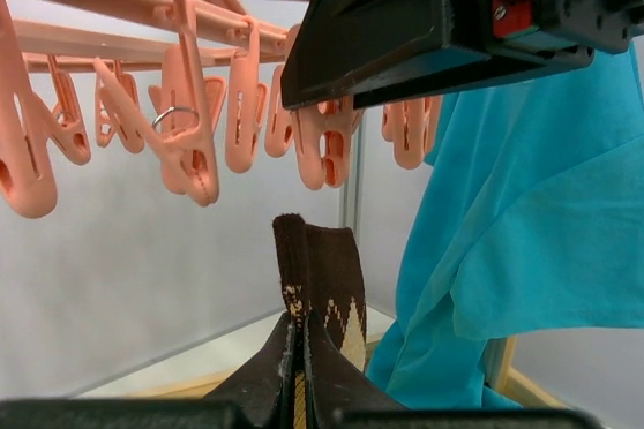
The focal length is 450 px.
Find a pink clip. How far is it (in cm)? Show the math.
Pixel: (247, 92)
Edge pixels: (242, 172), (253, 18)
Apparent size = √((253 − 242)² + (172 − 18)²) = 154 px
Actual size ≈ 7.6 cm
Distance from the camera = focal length × actual size / apparent size = 450 × 7.6 / 154 = 22.2 cm
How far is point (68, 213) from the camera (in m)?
0.542
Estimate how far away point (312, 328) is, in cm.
12.8
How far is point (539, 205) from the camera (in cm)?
33.1
